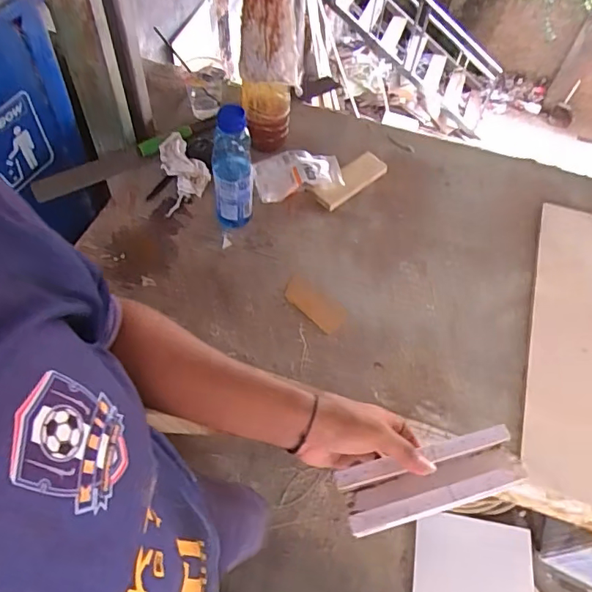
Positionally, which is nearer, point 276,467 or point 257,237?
point 257,237

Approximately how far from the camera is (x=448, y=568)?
126.7 cm

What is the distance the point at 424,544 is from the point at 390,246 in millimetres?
865

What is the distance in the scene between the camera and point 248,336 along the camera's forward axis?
729mm

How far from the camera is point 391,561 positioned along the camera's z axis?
1.277 m

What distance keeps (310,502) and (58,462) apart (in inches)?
49.05

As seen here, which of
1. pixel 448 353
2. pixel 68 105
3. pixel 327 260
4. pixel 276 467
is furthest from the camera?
pixel 276 467

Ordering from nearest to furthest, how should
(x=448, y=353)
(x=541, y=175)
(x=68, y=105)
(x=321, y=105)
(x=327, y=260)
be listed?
(x=448, y=353), (x=327, y=260), (x=541, y=175), (x=321, y=105), (x=68, y=105)

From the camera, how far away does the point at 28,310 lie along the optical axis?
9.49 inches

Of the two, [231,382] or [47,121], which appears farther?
[47,121]

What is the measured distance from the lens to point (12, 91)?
1109 millimetres

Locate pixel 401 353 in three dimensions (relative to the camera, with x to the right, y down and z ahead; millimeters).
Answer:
(157, 86, 736)

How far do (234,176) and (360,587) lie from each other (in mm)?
1086

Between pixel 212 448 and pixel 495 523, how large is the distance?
80.6cm

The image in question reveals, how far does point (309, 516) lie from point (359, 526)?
1001mm

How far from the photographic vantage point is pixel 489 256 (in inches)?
32.80

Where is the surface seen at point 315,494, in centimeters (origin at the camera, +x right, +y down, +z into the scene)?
(5.4, 55.3, 137.0)

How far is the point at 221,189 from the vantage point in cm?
78.4

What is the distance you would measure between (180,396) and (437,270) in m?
0.521

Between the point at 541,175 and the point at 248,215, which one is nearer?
the point at 248,215

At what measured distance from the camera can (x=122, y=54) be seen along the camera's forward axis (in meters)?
0.869

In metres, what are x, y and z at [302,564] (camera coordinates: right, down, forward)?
(0.018, 0.701, 1.286)

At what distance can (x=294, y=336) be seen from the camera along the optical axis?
73.6cm
